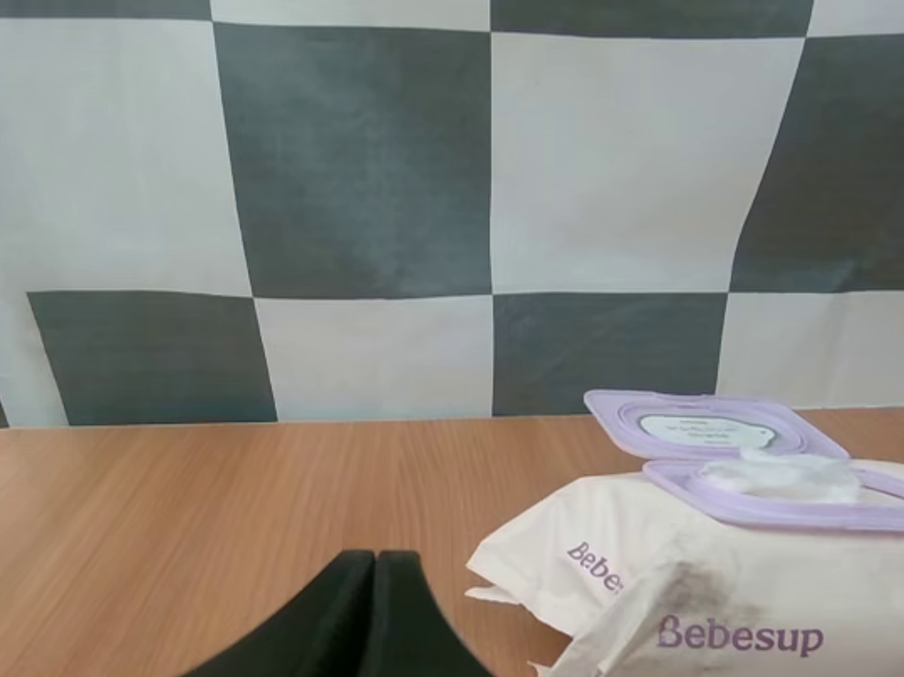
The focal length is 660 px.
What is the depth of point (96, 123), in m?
0.37
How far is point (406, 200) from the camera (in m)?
0.39
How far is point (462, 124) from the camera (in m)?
0.37
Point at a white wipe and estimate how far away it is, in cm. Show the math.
Position in the image: (797, 478)
Edges: (702, 470), (861, 483)
Span in pixels = sqrt((861 - 702)^2 + (483 - 470)^2) = 160 px
Actual span: about 6.0 cm
Distance = focal length * actual span / span in pixels = 660 * 6.0 / 160 = 24.8 cm
